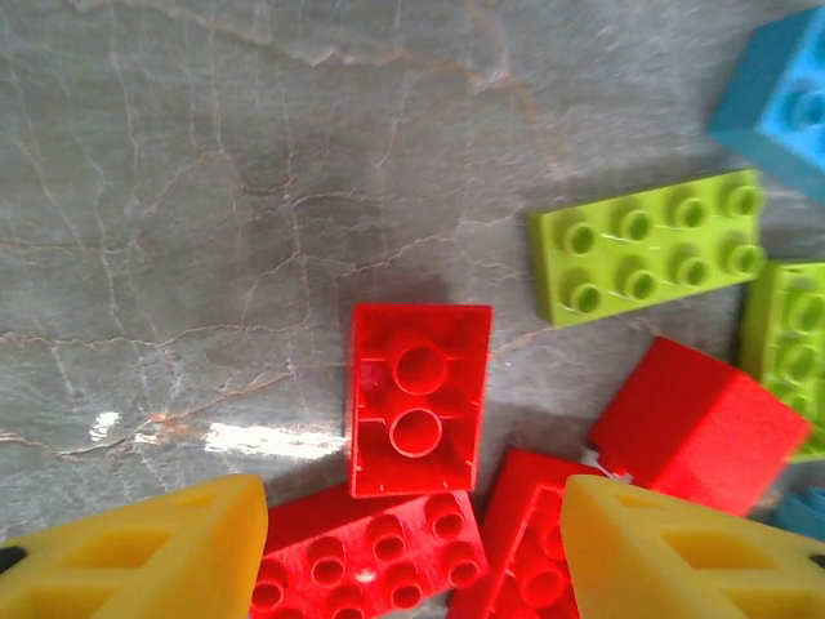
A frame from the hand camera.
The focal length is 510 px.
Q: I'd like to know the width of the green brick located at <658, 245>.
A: ~1.2 inches
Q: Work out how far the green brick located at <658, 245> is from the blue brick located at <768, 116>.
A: ~1.6 inches
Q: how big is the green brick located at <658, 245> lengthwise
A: ~2.6 inches
